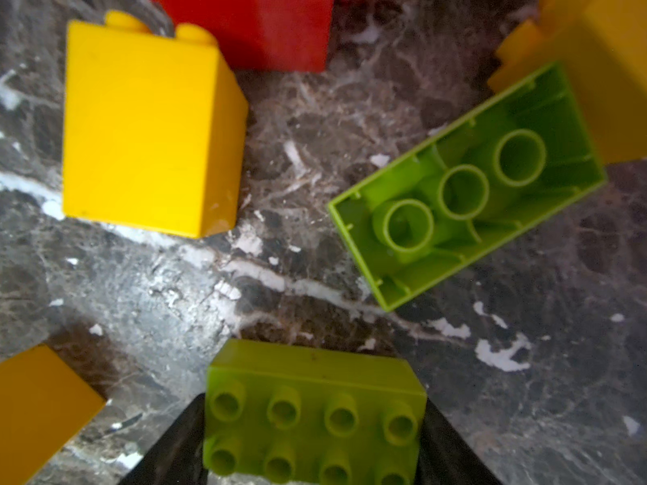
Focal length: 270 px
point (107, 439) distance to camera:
9.7 centimetres
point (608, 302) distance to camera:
10.3 centimetres
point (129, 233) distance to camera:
8.9 centimetres
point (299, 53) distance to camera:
7.7 centimetres
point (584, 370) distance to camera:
10.5 centimetres
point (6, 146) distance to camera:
8.4 centimetres
